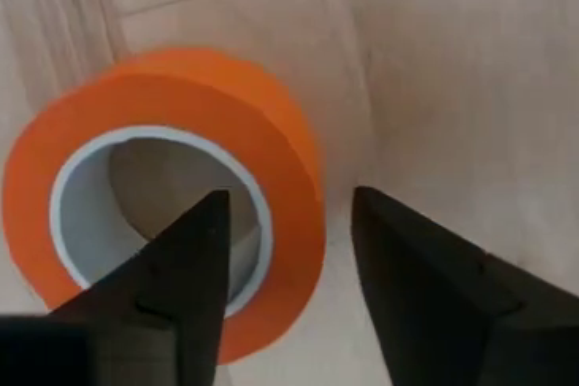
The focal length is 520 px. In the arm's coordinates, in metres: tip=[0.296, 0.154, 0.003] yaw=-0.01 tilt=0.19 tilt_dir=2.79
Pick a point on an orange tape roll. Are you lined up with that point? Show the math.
Orange tape roll: at (165, 189)
Where the gripper would land: (290, 207)
Offset right in the image ~ -0.028 m
Offset up in the image ~ 0.001 m
Image right, in the arm's axes = (cos(yaw), sin(yaw)) = (cos(-0.01), sin(-0.01)) = (1.000, -0.010)
Image up, in the arm's axes = (-sin(yaw), cos(yaw)) = (0.010, 1.000)
Move = offset right * image right + offset up * image up = -0.028 * (1.000, -0.010) + 0.001 * (0.010, 1.000) = (-0.028, 0.001) m
New position = tip + move = (0.296, 0.154) + (-0.028, 0.001) = (0.268, 0.155) m
Length of the move = sqrt((-0.028)**2 + 0.001**2) = 0.028 m
Lined up (within 0.02 m)? 0.028 >= 0.02, so no
